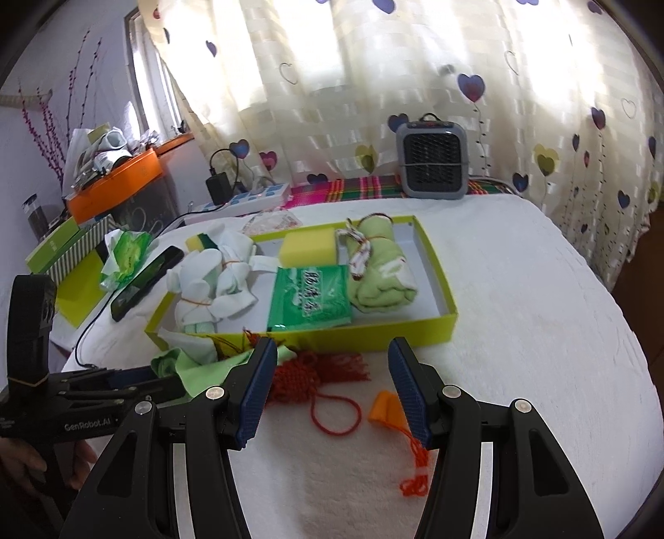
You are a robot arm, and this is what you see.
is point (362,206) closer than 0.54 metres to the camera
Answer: yes
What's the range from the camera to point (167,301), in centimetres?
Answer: 23.8
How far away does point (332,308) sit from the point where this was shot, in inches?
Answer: 8.3
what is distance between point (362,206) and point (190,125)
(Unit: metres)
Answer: 0.447
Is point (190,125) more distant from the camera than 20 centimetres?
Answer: yes
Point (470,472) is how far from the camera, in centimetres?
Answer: 4.1
